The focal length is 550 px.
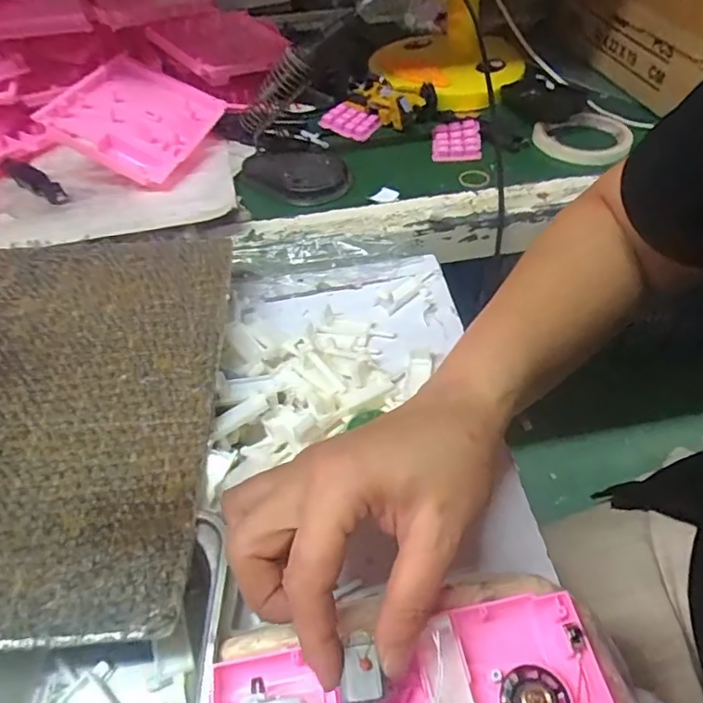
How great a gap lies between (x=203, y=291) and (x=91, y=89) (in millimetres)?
340

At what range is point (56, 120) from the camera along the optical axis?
0.537m

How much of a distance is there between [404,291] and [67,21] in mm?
492

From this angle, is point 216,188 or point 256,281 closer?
point 256,281

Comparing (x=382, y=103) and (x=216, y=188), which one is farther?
(x=382, y=103)

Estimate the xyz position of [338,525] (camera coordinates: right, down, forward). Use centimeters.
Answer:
(-0.5, 6.7, 21.3)

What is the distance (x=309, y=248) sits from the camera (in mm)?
484

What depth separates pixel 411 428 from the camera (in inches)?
9.28

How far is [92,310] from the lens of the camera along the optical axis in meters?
0.391

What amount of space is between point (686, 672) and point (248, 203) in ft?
1.591

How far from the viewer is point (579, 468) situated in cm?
107.6

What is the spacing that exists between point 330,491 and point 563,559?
0.767ft

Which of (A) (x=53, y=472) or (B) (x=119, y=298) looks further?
(B) (x=119, y=298)

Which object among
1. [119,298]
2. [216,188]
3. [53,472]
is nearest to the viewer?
[53,472]

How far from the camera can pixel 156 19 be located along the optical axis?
659mm

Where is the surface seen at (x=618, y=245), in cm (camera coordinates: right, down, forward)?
(16.2, -6.4, 33.4)

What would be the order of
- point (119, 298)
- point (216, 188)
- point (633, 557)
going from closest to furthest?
point (633, 557) < point (119, 298) < point (216, 188)

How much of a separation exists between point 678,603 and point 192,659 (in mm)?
283

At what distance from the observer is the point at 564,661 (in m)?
0.236

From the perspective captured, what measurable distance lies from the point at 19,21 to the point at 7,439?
1.649ft

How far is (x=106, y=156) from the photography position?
1.822ft

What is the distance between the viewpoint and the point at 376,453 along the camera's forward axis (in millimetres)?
225

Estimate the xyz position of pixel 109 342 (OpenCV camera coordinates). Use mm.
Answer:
(-161, -6, 372)
